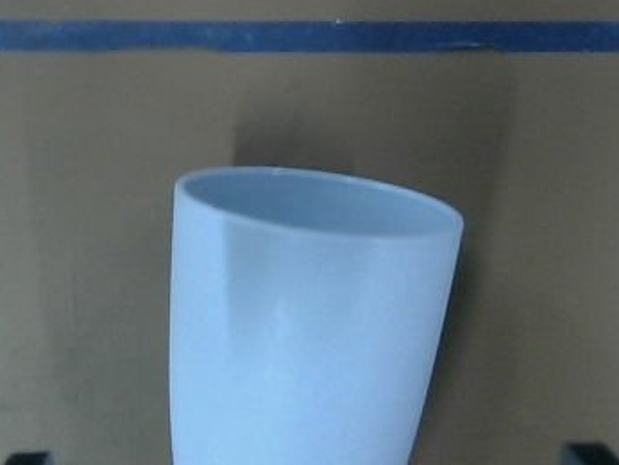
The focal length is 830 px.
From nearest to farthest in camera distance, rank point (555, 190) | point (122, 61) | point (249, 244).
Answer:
point (249, 244), point (122, 61), point (555, 190)

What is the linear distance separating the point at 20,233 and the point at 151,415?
0.074 meters

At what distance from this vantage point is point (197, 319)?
0.706 ft

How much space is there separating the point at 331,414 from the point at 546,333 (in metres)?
0.106

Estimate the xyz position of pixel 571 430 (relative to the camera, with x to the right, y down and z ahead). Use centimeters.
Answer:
(8.7, 6.6, 29.3)

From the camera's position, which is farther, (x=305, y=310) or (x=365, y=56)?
(x=365, y=56)

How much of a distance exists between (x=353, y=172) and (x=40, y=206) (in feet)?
0.333

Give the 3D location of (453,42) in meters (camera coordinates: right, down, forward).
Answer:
(0.046, -0.061, 0.267)

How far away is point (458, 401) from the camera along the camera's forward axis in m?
0.287

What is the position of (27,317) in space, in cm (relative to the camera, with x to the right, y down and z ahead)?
(-9.1, 2.8, 26.6)

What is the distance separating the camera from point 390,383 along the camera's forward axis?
0.705 feet

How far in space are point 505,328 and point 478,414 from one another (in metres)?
0.030

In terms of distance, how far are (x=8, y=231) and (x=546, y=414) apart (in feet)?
0.616

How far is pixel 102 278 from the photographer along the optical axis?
26.7cm

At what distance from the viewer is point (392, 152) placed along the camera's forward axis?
0.271 meters

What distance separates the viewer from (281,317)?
0.666 ft

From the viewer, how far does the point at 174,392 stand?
0.235 meters

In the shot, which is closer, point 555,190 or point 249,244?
point 249,244

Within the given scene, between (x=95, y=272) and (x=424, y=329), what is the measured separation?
11.0 centimetres

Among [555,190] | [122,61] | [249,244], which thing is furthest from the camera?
[555,190]

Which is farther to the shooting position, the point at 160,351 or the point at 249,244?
the point at 160,351

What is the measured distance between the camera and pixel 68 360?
270 mm

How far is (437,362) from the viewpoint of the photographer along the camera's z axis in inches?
11.17
